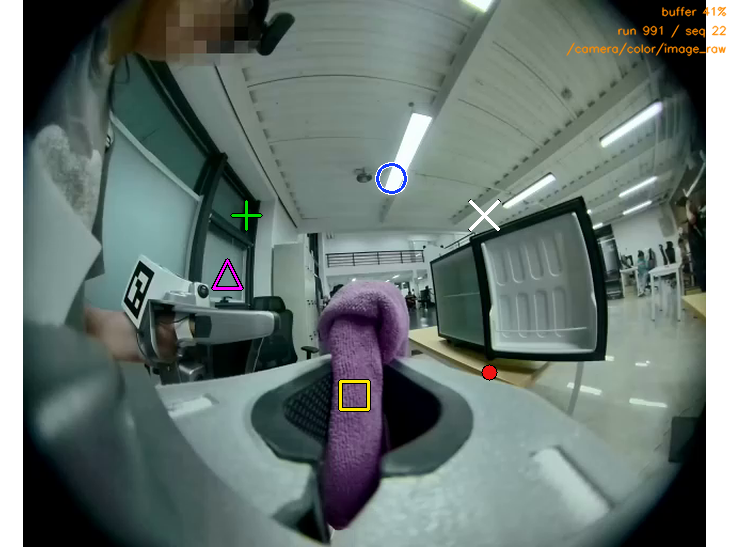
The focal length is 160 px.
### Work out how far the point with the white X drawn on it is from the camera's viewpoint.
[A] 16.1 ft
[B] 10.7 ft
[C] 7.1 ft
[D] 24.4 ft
B

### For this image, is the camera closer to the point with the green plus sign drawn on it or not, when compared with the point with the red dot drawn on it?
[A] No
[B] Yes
A

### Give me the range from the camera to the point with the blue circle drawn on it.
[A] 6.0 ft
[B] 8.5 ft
A

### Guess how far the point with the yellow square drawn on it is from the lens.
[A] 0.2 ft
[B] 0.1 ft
A

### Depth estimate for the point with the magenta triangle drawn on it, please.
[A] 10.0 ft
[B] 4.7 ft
B

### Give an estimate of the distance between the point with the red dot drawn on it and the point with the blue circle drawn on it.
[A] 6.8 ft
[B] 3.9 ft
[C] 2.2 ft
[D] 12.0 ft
A

